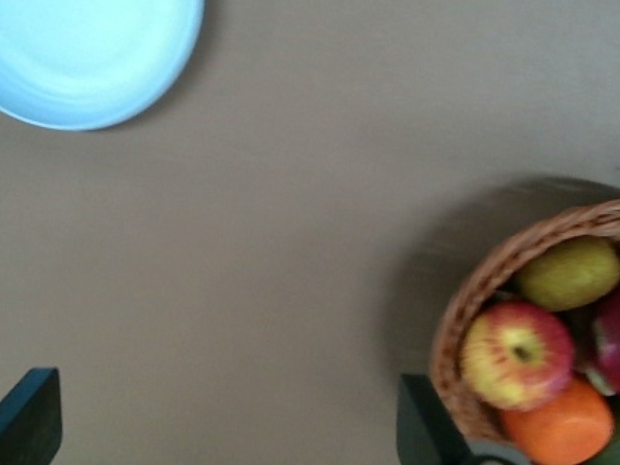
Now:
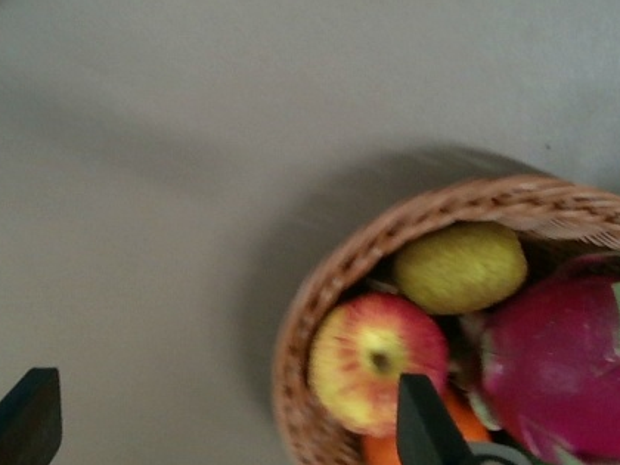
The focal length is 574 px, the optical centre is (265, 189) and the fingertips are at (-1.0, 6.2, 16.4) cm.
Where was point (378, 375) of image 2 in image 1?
[523, 364]
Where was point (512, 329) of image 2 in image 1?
[618, 316]
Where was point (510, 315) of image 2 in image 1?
[614, 305]
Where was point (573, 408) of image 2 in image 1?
out of view
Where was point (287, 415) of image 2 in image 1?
[444, 404]
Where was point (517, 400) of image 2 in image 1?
out of view
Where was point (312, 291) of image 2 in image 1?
[458, 306]
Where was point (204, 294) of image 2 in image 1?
[352, 317]
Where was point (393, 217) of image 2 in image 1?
[516, 244]
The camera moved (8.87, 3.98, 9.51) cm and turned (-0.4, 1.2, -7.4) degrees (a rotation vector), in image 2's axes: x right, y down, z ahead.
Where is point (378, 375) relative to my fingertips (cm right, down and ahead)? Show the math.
In image 1: (523, 364)
Lens distortion: small
With the camera's turn undone = (523, 364) rotated by (0.4, -1.2, 7.4) degrees = (484, 389)
Disparity in x = 484 - 378 = 106 px
Pixels from centre = 484 - 265 = 219 px
Depth = (focal length * move right - pixels from centre * move ahead) / disparity = (574 * 8.87 - 219 * 9.51) / 106 = (5091.38 - 2082.69) / 106 = 3008.69 / 106 = 28.4 cm
Right of the camera = (x - centre x) * depth / focal length = (378 - 265) * 28.4 / 574 = 5.6 cm
Down from the camera = (y - centre y) * depth / focal length = (375 - 189) * 28.4 / 574 = 9.2 cm
Offset = (right, down, depth) - fingertips = (5.6, 9.2, 28.4) - (-1.0, 6.2, 16.4) = (6.6, 3.0, 12.0) cm
Between the fingers? no
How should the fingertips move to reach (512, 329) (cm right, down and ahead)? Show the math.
In image 1: (618, 316)
Lens distortion: small
With the camera's turn undone = (618, 316) rotated by (0.4, -1.2, 7.4) degrees = (582, 353)
Disparity in x = 582 - 512 = 70 px
Pixels from centre = 582 - 265 = 317 px
Depth = (focal length * move right - pixels from centre * move ahead) / disparity = (574 * 8.87 - 317 * 9.51) / 70 = (5091.38 - 3014.67) / 70 = 2076.71 / 70 = 29.7 cm
Right of the camera = (x - centre x) * depth / focal length = (512 - 265) * 29.7 / 574 = 12.8 cm
Down from the camera = (y - centre y) * depth / focal length = (329 - 189) * 29.7 / 574 = 7.2 cm
Offset = (right, down, depth) - fingertips = (12.8, 7.2, 29.7) - (-1.0, 6.2, 16.4) = (13.8, 1.0, 13.3) cm
Between the fingers? no
